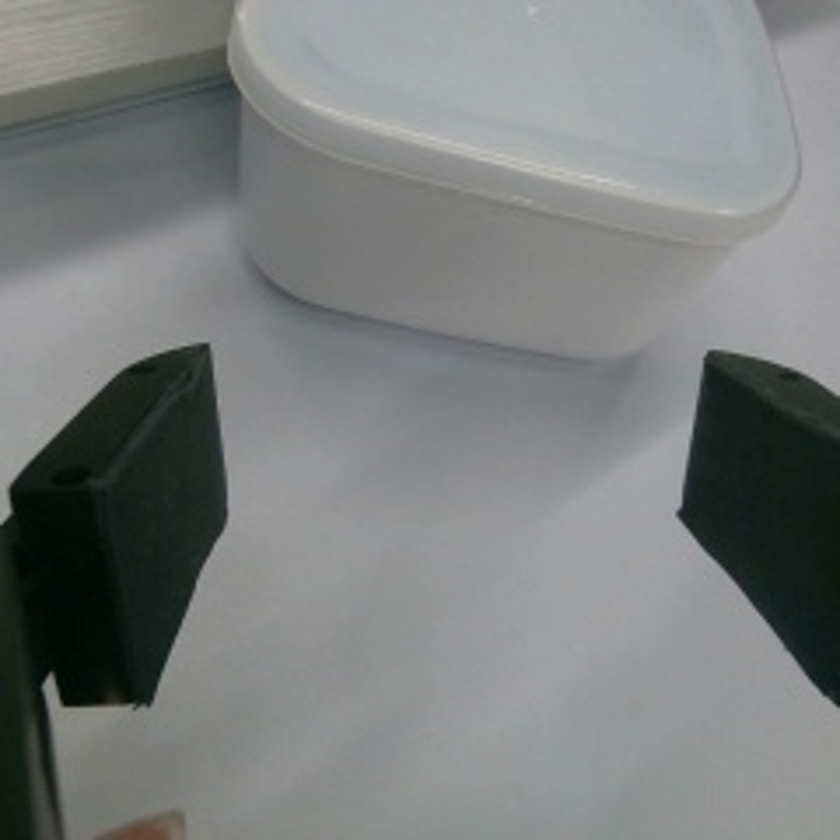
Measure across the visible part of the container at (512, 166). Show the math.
Actual span ≈ 11.7 cm
Opposite edges: (239, 180), (796, 180)
Apparent span = 796 − 239 = 557 px
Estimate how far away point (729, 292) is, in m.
0.227
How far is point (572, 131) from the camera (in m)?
0.149
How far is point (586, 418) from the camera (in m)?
0.190
